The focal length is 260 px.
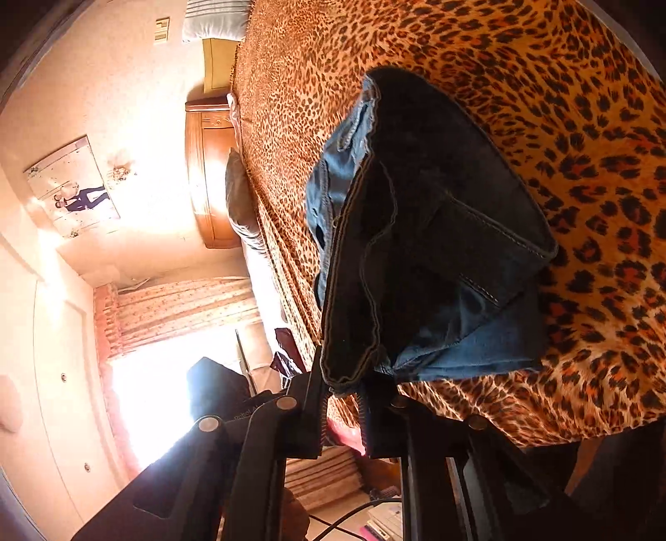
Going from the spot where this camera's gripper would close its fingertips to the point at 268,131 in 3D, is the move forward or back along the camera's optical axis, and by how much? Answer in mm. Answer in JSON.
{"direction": "forward", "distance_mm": 418}

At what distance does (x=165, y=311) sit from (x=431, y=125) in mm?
3094

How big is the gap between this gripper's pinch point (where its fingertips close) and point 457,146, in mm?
141

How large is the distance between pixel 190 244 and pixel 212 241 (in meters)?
0.257

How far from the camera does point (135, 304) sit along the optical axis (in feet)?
7.638

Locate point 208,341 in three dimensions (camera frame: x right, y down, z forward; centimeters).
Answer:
(-146.1, 63.6, 256.0)

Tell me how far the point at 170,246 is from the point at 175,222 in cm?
39.0

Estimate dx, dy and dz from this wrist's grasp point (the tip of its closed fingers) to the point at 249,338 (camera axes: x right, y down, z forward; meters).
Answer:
(-1.032, 0.583, 2.648)

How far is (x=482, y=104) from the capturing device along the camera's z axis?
12.1cm

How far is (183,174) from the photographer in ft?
5.557

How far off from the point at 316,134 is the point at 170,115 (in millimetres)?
1693

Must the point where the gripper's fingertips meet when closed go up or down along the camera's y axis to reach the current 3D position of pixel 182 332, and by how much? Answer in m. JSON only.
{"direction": "down", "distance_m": 0.504}

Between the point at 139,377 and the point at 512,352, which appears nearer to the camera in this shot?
the point at 512,352

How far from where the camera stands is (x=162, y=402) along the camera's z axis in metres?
2.130

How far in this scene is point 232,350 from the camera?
265.8cm

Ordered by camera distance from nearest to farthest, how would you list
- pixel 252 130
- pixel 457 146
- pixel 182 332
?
pixel 457 146, pixel 252 130, pixel 182 332

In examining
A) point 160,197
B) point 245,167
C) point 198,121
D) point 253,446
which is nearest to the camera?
point 253,446

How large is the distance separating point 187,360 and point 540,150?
10.061 ft

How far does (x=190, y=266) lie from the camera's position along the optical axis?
2716 mm

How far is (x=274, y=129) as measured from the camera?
19.99 inches

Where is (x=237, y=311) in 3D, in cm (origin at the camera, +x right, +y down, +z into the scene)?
(-116.0, 31.8, 277.9)

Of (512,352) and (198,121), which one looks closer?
(512,352)

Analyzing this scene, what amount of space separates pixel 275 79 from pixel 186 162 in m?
1.657

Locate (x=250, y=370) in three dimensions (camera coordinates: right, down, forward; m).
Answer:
(-1.007, 0.978, 2.684)

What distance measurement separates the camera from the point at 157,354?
2.271 meters

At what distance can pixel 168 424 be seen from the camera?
2077mm

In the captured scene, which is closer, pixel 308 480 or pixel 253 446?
pixel 253 446
